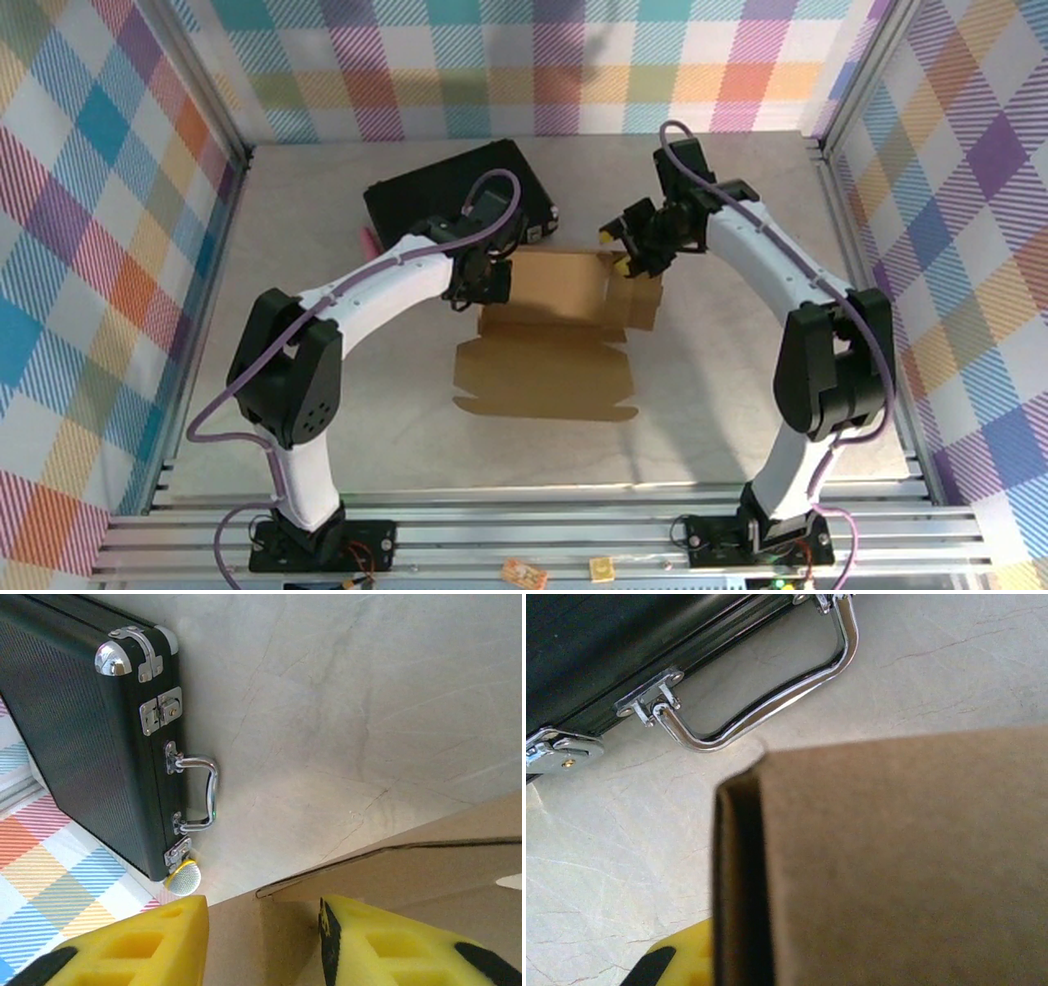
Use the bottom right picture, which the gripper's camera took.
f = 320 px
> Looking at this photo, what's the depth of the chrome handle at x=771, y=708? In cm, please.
Approximately 16.4 cm
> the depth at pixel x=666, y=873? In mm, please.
Approximately 178 mm
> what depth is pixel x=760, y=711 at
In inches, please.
Approximately 6.4 in
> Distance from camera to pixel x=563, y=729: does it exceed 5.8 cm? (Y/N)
Y
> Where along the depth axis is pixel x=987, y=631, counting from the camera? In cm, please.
Approximately 16.8 cm
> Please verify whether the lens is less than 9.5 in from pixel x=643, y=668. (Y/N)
Y
